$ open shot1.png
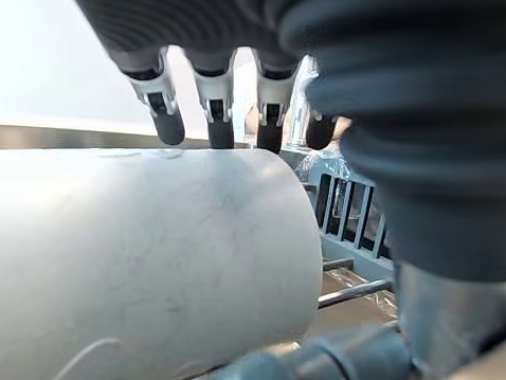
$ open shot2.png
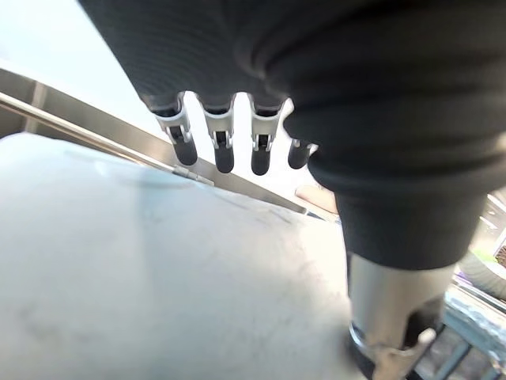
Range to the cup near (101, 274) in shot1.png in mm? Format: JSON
{"value_mm": 79}
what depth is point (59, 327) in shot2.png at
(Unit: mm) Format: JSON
{"value_mm": 63}
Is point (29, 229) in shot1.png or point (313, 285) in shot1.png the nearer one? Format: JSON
{"value": "point (29, 229) in shot1.png"}
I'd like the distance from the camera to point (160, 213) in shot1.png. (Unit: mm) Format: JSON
{"value_mm": 89}
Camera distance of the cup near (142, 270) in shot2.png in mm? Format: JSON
{"value_mm": 86}
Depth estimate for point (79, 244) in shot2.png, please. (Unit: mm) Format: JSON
{"value_mm": 86}
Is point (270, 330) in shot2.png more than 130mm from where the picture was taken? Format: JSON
{"value": false}
